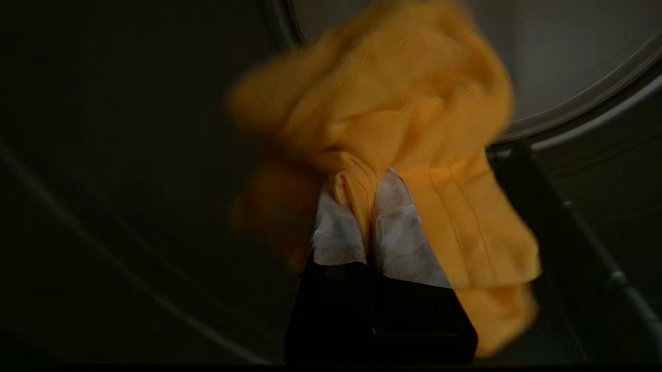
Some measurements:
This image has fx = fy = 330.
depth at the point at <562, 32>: 528 millimeters.
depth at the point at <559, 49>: 541 millimeters.
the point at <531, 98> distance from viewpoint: 581 millimeters.
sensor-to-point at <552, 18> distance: 521 millimeters.
